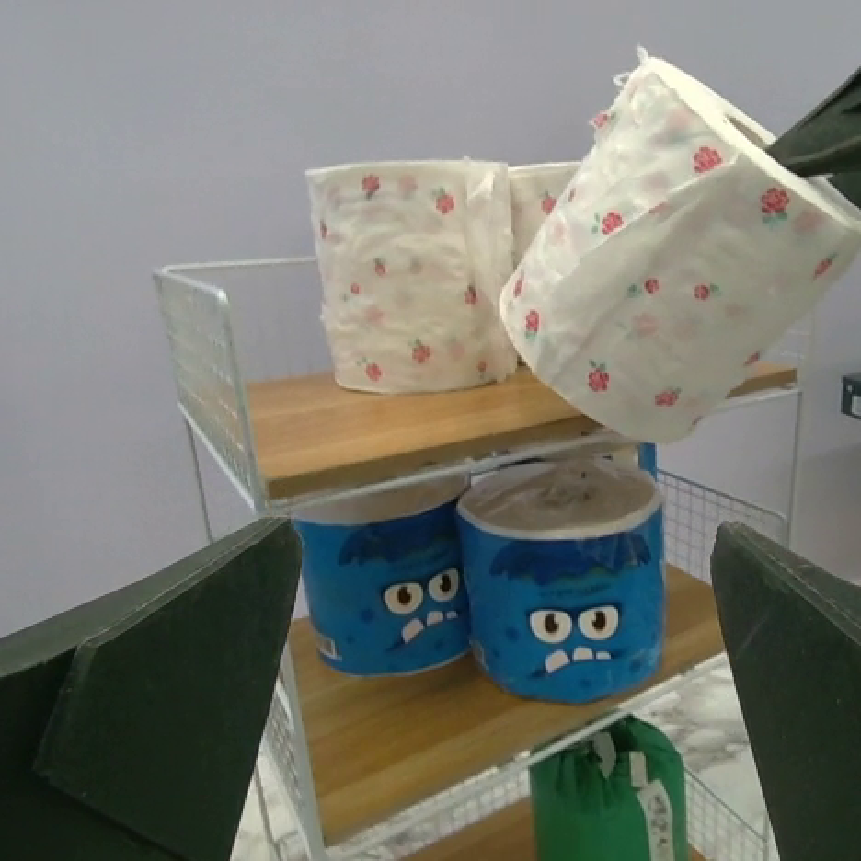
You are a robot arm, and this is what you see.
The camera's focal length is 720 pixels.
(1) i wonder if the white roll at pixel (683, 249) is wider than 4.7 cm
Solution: yes
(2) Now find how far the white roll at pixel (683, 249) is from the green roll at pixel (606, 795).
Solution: 37.1 cm
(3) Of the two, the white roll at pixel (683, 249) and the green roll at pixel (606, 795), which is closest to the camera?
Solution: the white roll
